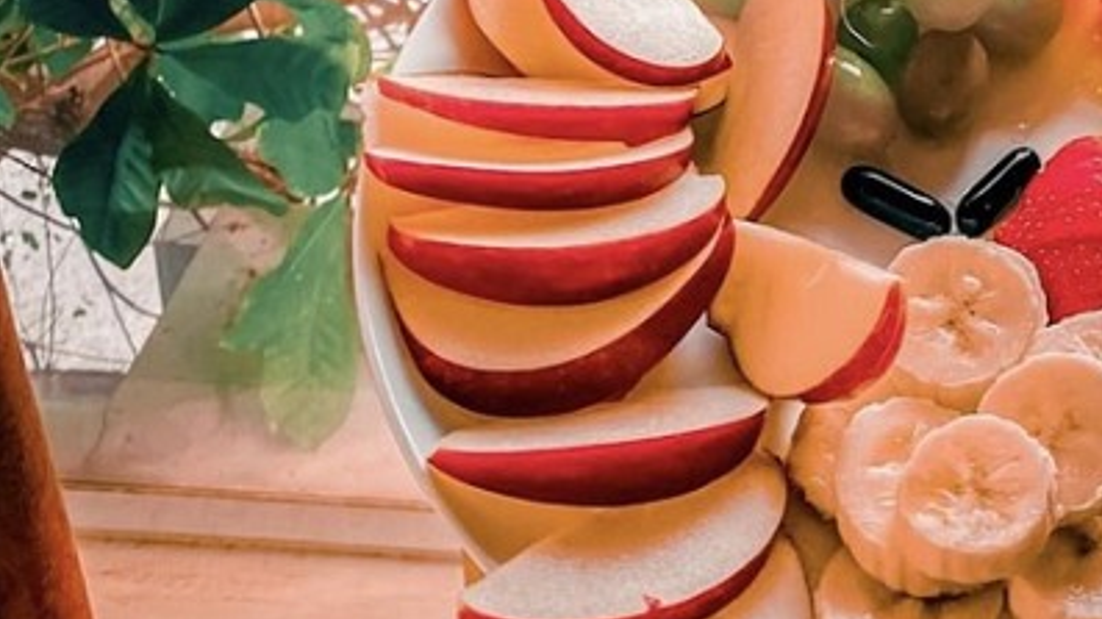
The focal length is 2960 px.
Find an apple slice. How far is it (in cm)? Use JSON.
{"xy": [548, 337], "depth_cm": 58.7}
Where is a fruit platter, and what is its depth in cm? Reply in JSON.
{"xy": [928, 265], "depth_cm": 59.9}
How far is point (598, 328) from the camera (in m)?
0.585
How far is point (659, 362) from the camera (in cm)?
59.2
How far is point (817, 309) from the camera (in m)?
0.586
